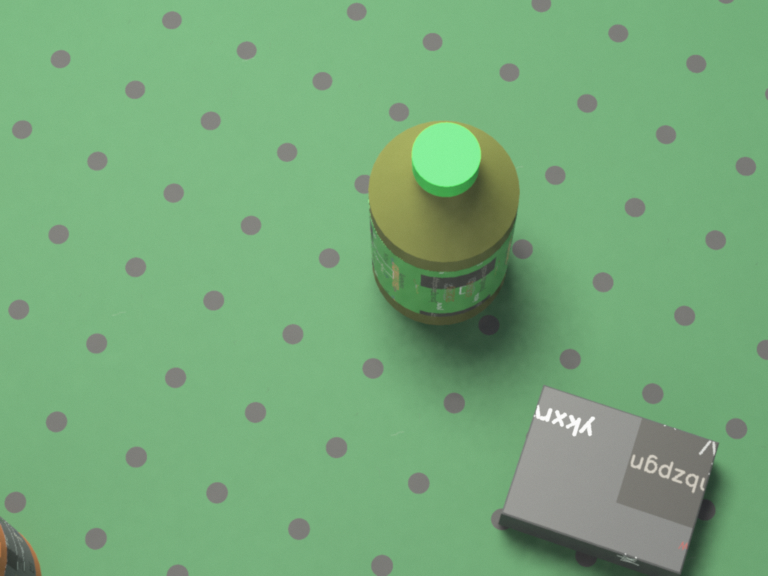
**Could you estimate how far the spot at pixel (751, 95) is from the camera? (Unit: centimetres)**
93.7 cm.

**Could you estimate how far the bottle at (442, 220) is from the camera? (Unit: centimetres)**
79.2 cm.

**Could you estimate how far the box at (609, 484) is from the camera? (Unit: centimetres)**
84.4 cm.

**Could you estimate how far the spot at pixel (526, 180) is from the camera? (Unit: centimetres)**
92.4 cm.

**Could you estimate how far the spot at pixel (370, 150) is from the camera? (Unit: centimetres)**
93.0 cm.

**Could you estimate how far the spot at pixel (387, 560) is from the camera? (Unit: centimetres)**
86.3 cm.

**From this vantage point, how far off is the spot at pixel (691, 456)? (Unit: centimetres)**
84.8 cm.

